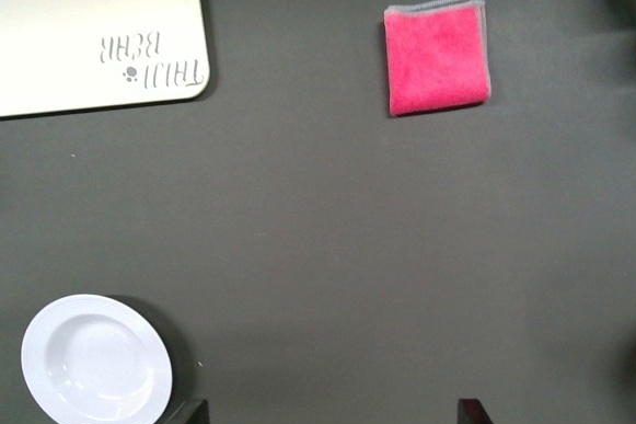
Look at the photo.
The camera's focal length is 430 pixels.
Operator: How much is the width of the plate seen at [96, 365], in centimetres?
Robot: 22.4 centimetres or so.
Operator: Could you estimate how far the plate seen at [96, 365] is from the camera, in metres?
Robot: The camera is 0.622 metres from the plate seen at [96, 365].
